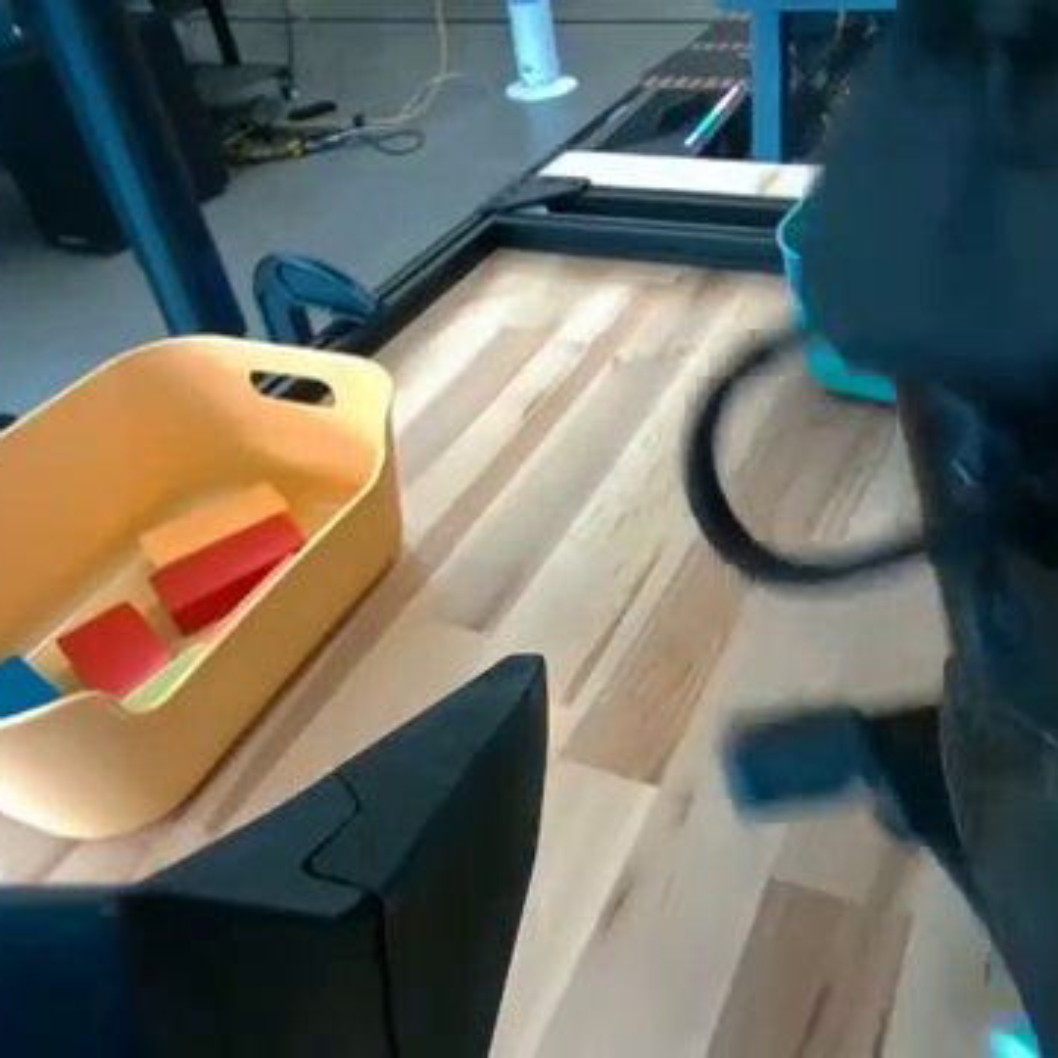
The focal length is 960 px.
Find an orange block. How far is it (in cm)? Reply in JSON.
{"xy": [233, 512], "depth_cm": 42.6}
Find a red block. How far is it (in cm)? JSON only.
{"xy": [201, 586], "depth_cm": 39.0}
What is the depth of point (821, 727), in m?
0.22
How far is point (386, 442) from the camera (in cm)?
37.5
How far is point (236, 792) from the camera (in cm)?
33.1
